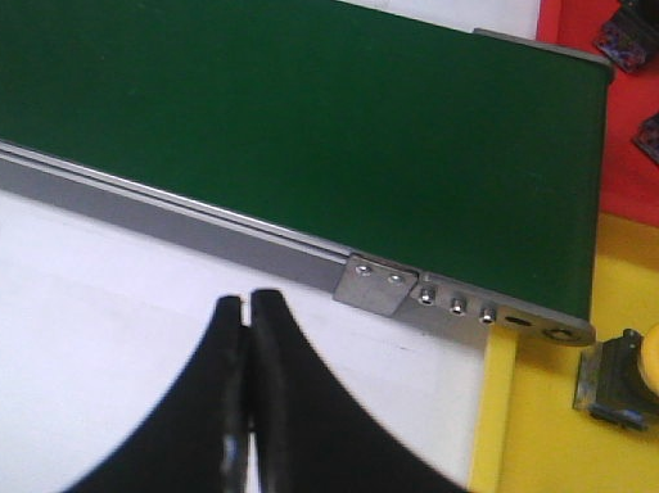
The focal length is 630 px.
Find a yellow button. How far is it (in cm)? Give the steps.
Location: (649, 354)
Edges: (648, 330), (648, 387)
Size in the image = 387 - 330 = 57 px
Physical size ≈ 2.4 cm
Depth = focal length × physical size / size in the image = 630 × 2.4 / 57 = 26.5 cm
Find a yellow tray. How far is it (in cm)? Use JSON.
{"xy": [537, 444], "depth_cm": 32.4}
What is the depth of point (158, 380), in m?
0.338
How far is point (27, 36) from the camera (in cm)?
35.9
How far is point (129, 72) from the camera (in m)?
0.349
